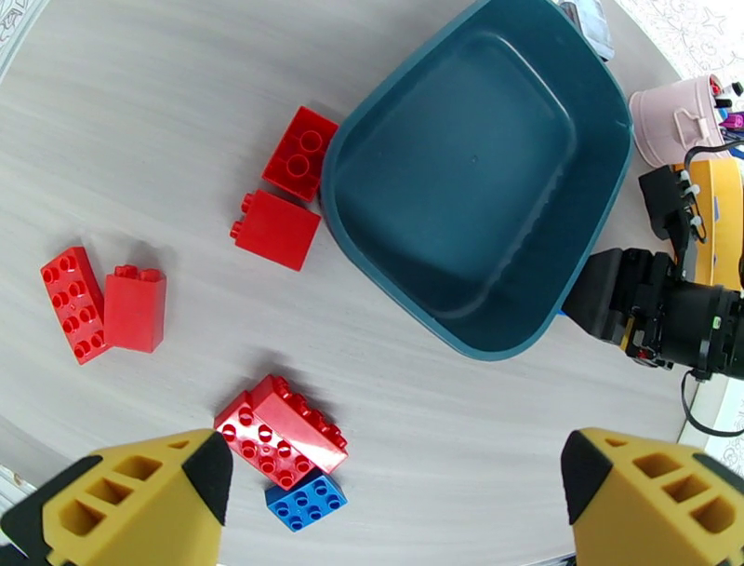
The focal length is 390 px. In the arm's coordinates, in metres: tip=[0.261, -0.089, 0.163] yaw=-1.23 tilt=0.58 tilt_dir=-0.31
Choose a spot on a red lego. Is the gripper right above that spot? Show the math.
Red lego: at (296, 166)
Where the gripper would land: (291, 347)
Error right in the image: about -0.001 m
Error up in the image: about 0.107 m
Image right, in the arm's axes = (cos(yaw), sin(yaw)) = (cos(-1.23), sin(-1.23)) = (0.334, -0.942)
Image up, in the arm's axes = (-sin(yaw), cos(yaw)) = (0.942, 0.334)
Move = error right * image right + error up * image up = -0.001 * (0.334, -0.942) + 0.107 * (0.942, 0.334) = (0.100, 0.037) m
Goal = tip + move = (0.261, -0.089) + (0.100, 0.037) = (0.361, -0.052) m
Distance to move = sqrt(0.100^2 + 0.037^2) = 0.107 m
Lined up (within 0.02 m)? 0.107 >= 0.02, so no
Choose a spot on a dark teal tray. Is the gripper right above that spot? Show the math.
Dark teal tray: at (473, 175)
Where the gripper would land: (291, 347)
Error right in the image: about 0.128 m
Error up in the image: about 0.116 m
Image right, in the arm's axes = (cos(yaw), sin(yaw)) = (cos(-1.23), sin(-1.23)) = (0.334, -0.942)
Image up, in the arm's axes = (-sin(yaw), cos(yaw)) = (0.942, 0.334)
Move = error right * image right + error up * image up = 0.128 * (0.334, -0.942) + 0.116 * (0.942, 0.334) = (0.152, -0.082) m
Goal = tip + move = (0.261, -0.089) + (0.152, -0.082) = (0.413, -0.171) m
Distance to move = sqrt(0.152^2 + (-0.082)^2) = 0.173 m
Lined up (within 0.02 m)? 0.173 >= 0.02, so no
